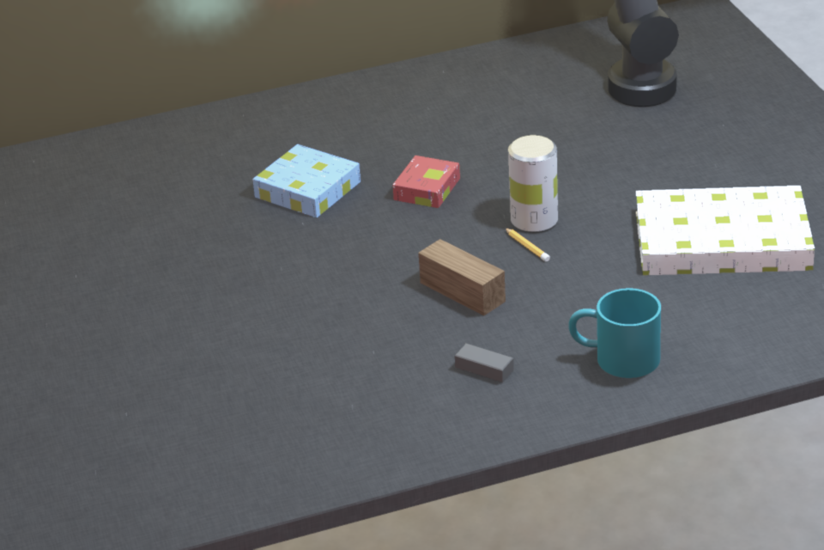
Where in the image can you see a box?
(306, 180)

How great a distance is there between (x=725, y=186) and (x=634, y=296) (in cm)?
39.5

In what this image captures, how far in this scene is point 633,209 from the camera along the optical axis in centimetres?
291.4

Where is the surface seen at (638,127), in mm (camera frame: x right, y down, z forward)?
(337, -219, 3093)

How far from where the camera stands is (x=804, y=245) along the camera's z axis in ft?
9.04

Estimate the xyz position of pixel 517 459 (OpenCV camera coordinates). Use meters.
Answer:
(0.126, 0.220, 2.486)

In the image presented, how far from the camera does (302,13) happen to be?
3198 millimetres

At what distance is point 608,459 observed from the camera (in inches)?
145.63

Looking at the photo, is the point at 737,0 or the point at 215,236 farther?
the point at 737,0

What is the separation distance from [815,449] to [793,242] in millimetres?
1012

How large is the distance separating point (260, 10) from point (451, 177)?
1.439 feet

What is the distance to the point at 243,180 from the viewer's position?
3.04 metres

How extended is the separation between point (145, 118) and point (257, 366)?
677 mm

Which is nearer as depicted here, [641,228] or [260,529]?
[260,529]

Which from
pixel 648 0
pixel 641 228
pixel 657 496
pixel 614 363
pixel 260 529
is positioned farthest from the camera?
pixel 657 496

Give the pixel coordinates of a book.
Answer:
[724, 230]

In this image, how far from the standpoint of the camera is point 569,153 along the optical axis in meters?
3.04

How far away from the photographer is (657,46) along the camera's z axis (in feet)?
10.15

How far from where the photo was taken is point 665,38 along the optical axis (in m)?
3.09
